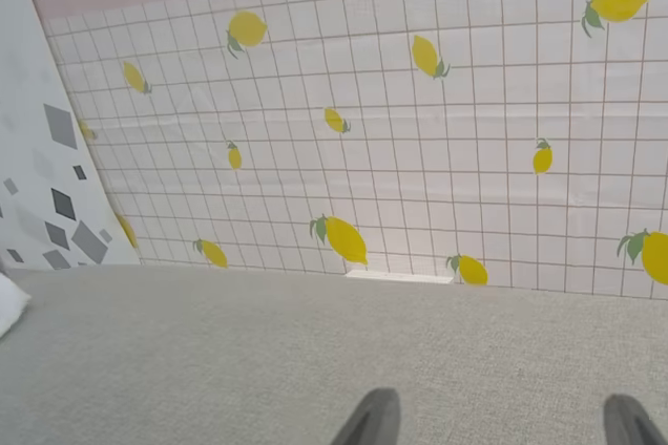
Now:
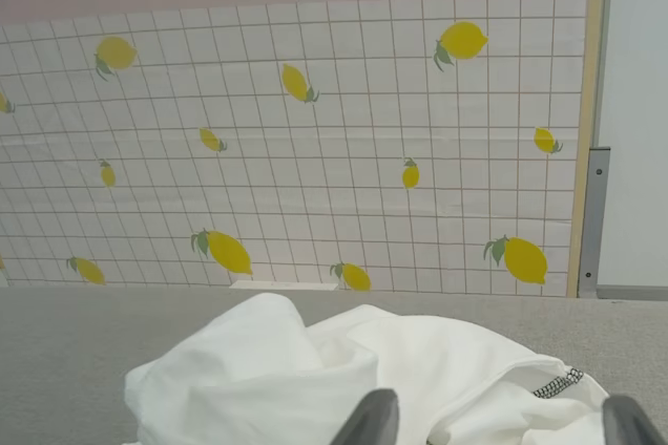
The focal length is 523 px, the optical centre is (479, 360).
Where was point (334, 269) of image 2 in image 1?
[450, 261]
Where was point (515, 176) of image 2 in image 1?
[666, 160]
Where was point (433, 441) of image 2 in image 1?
out of view
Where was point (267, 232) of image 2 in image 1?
[384, 219]
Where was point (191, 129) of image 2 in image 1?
[316, 109]
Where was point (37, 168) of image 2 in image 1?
[170, 149]
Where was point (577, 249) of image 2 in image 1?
out of view
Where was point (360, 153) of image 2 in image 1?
[489, 134]
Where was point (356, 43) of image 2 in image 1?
[494, 8]
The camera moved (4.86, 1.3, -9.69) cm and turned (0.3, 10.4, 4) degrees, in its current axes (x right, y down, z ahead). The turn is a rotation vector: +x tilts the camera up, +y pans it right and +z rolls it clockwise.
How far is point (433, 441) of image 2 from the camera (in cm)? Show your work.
Match in image 1: out of view, so can't triangulate
Depth by eye: about 22.5 cm
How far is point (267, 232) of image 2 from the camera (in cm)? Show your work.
Match in image 1: (384, 219)
Lens distortion: small
Without the rotation = (384, 219) rotated by (-0.3, -10.4, -4) degrees = (271, 225)
Shift in y = 225 - 232 = -7 px, too small to triangulate
Depth by eye: about 99.0 cm
